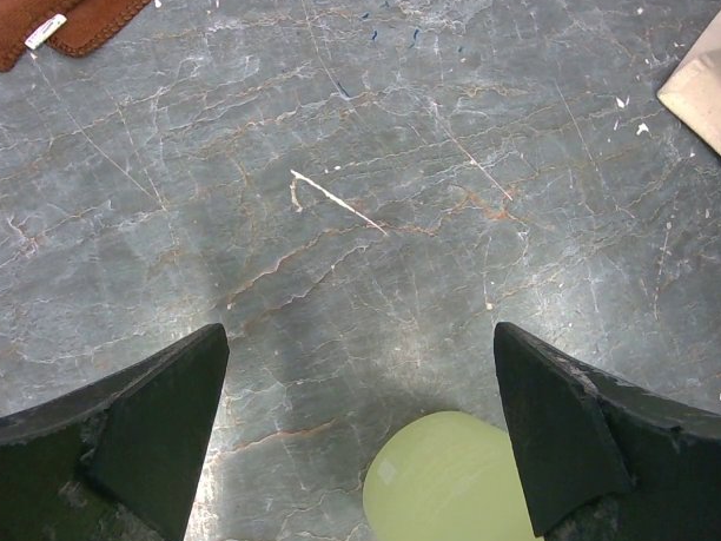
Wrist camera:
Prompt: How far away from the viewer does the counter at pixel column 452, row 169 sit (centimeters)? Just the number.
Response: 29.4

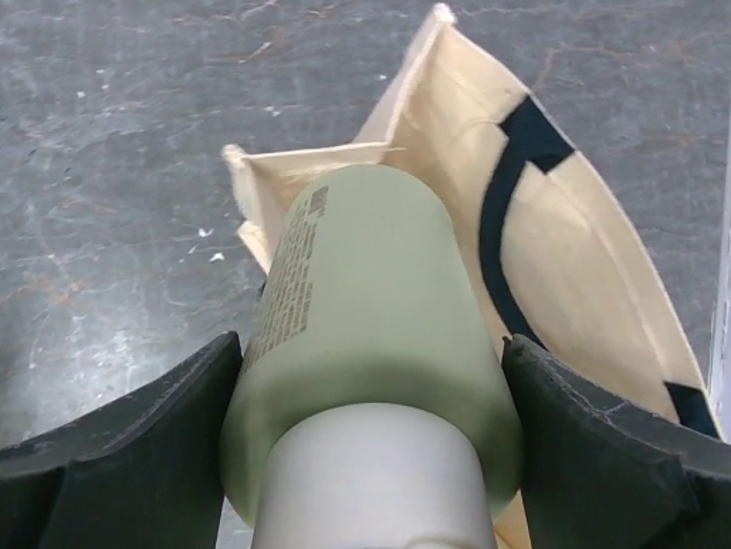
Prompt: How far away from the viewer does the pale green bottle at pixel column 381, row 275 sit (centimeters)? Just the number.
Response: 13.2

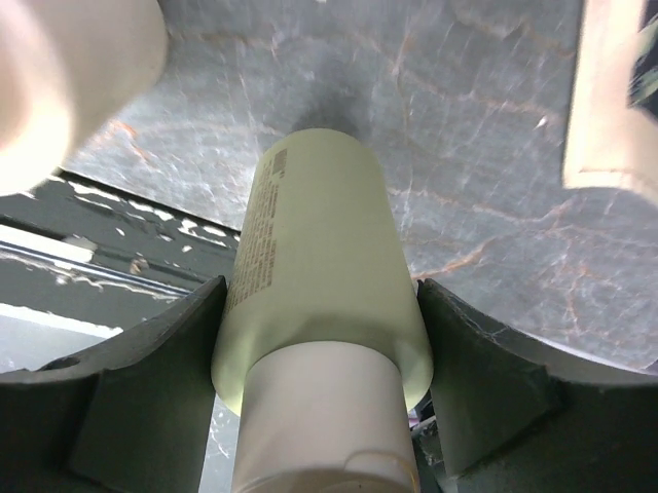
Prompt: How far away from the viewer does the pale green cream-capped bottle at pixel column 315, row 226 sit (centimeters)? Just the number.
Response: 13.3

